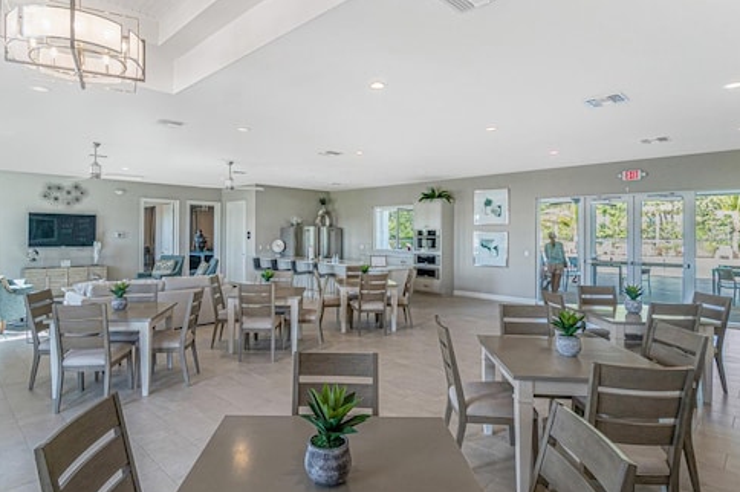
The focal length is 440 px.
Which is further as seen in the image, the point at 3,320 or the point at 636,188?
the point at 636,188

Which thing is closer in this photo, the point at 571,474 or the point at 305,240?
the point at 571,474

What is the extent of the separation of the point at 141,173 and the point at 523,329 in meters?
9.10

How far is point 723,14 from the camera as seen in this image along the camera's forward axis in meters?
2.74

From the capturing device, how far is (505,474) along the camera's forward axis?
290 cm

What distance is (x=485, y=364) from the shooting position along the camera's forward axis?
3452 mm

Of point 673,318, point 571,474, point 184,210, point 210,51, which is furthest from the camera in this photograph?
point 184,210

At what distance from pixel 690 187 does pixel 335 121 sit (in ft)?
20.8

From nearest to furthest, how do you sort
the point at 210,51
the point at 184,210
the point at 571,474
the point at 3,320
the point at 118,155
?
the point at 571,474, the point at 210,51, the point at 3,320, the point at 118,155, the point at 184,210

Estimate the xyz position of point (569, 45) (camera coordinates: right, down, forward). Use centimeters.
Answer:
(139, -141, 314)

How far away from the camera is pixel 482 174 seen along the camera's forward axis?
10.4 metres

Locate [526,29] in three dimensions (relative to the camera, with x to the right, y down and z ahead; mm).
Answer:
(1008, -1409, 2892)

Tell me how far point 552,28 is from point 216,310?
4851 mm

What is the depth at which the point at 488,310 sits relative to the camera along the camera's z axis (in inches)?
347

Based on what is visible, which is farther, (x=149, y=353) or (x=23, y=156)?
(x=23, y=156)

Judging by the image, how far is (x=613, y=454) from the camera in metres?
1.24

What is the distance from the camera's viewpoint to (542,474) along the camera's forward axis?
154cm

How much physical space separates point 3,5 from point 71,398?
10.6 feet

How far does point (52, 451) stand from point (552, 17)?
3186mm

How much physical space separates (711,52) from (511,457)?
3.20 meters

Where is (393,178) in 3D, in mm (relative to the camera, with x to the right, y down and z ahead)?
(542, -1661, 10716)

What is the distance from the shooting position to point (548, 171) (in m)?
9.42

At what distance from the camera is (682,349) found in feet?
9.30
